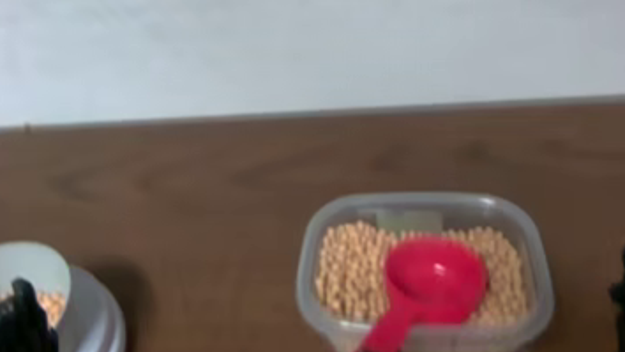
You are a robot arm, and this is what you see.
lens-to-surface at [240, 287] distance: 47.6 cm.
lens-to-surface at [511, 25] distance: 56.3 cm.
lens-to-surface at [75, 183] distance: 60.4 cm.
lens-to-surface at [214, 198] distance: 56.2 cm.
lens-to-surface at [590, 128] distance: 57.9 cm.
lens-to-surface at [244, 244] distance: 51.1 cm.
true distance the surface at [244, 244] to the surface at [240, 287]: 4.6 cm.
